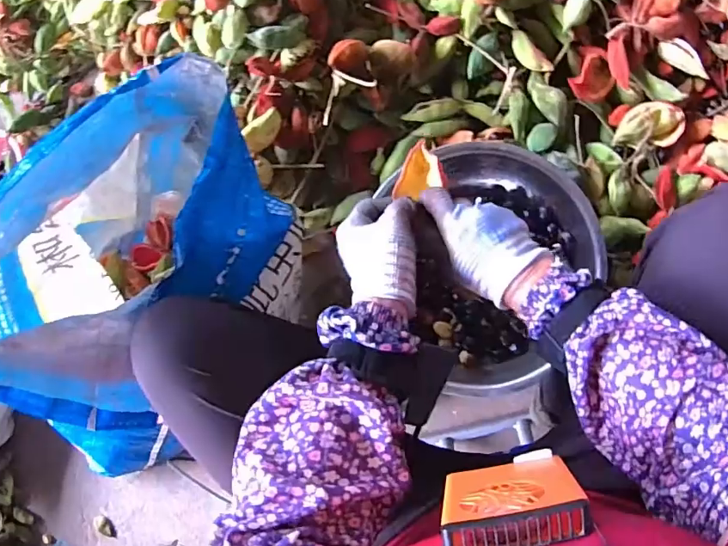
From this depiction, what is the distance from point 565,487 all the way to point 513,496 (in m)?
0.033

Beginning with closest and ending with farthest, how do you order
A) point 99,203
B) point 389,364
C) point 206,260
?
point 389,364 → point 206,260 → point 99,203

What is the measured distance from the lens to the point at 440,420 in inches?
32.94

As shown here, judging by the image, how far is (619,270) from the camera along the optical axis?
0.716 metres

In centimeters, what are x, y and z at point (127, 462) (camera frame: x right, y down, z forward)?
(-41.7, 34.7, 83.8)

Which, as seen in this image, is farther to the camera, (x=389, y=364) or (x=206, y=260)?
(x=206, y=260)

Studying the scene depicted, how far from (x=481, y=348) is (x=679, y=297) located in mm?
394

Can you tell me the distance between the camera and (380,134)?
32.36 inches

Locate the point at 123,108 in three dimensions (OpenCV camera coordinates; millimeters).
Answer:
(-262, -174, 511)

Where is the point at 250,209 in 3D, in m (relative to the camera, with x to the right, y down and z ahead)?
(-0.117, -0.064, 0.536)

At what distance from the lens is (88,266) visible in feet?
1.992

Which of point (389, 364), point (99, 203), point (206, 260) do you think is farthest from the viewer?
point (99, 203)

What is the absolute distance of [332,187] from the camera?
836 mm

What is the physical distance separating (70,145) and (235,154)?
0.577ft

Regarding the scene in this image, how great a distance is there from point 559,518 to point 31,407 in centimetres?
49.4

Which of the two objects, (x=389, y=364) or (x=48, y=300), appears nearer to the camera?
(x=389, y=364)

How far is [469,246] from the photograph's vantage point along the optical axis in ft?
1.486

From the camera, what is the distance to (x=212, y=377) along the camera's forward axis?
45.7cm

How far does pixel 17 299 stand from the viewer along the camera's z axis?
51.6 centimetres

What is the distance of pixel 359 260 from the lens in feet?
1.534

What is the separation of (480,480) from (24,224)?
0.506 meters

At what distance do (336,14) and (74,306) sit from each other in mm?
573
